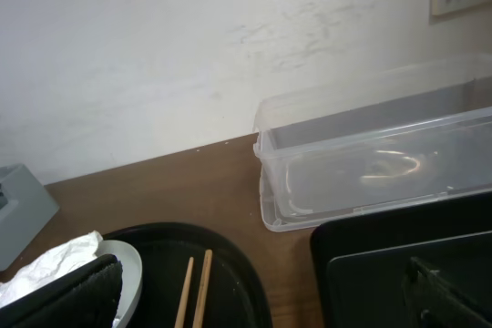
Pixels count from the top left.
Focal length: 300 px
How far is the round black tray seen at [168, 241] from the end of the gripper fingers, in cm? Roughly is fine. About 32cm.
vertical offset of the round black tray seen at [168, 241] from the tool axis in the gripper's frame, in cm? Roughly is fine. 18cm down.
